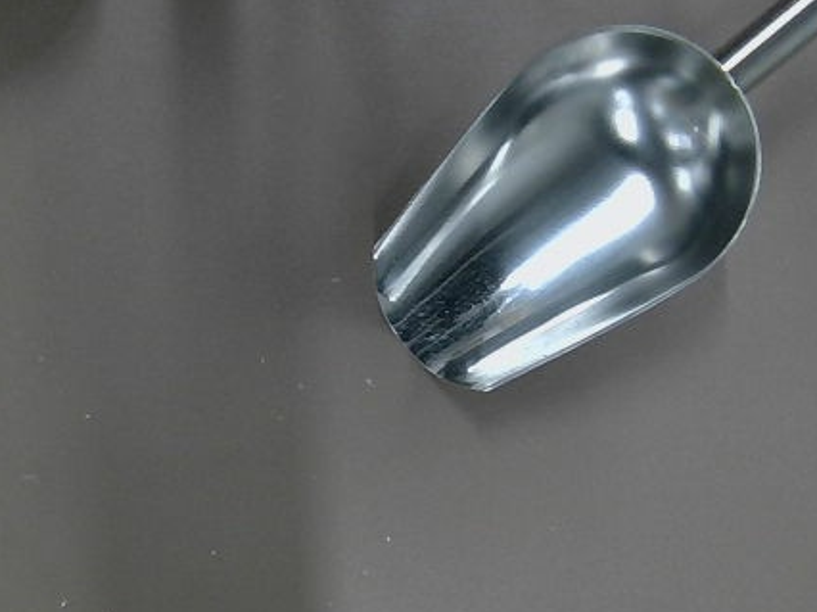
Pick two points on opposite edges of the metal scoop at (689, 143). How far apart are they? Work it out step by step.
Physical size ≈ 8.3 cm
Endpoints: (596, 32), (747, 213)
Size in the image = √((747 − 596)² + (213 − 32)²) = 236 px
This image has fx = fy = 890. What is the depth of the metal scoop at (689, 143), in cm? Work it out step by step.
Depth = focal length × physical size ÷ size in the image = 890 × 8.3 ÷ 236 = 31.3 cm
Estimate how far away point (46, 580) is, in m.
0.359
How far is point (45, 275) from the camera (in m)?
0.361
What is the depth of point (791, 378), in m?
0.344
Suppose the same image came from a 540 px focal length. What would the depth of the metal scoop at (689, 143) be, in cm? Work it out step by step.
Depth = focal length × physical size ÷ size in the image = 540 × 8.3 ÷ 236 = 19.0 cm
